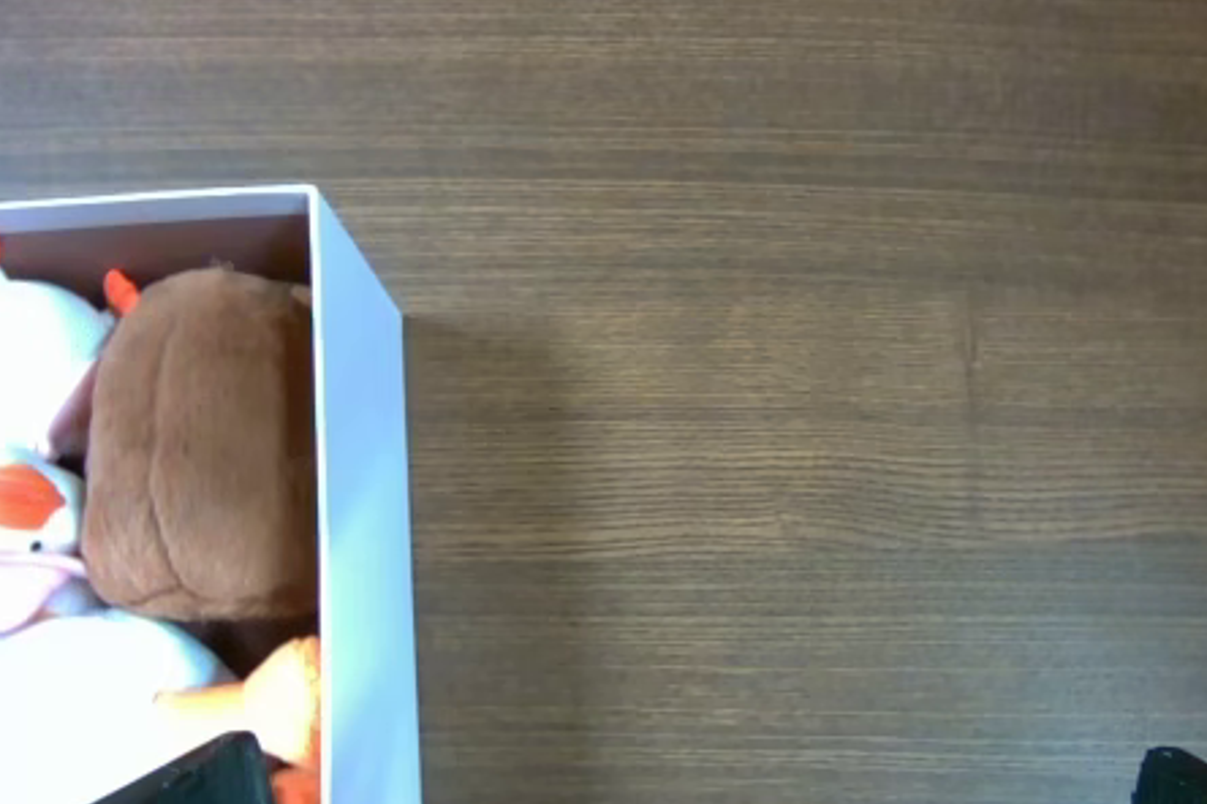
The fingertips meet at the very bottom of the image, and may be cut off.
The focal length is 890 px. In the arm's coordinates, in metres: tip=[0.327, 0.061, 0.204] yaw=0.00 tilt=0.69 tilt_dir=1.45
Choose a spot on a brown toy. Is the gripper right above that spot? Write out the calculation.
Brown toy: pixel (199, 514)
Where the gripper would land: (656, 717)
Gap right in the picture ~ -0.124 m
Gap up in the picture ~ 0.053 m
Picture right, in the arm's axes = (cos(yaw), sin(yaw)) = (cos(0.00), sin(0.00)) = (1.000, 0.000)
Picture up, in the arm's axes = (-sin(yaw), cos(yaw)) = (0.000, 1.000)
Move = gap right * picture right + gap up * picture up = -0.124 * (1.000, 0.000) + 0.053 * (0.000, 1.000) = (-0.124, 0.053) m
Goal = tip + move = (0.327, 0.061) + (-0.124, 0.053) = (0.203, 0.114) m
Length of the move = sqrt((-0.124)**2 + 0.053**2) = 0.135 m
Lined up (within 0.02 m)? 0.135 >= 0.02, so no
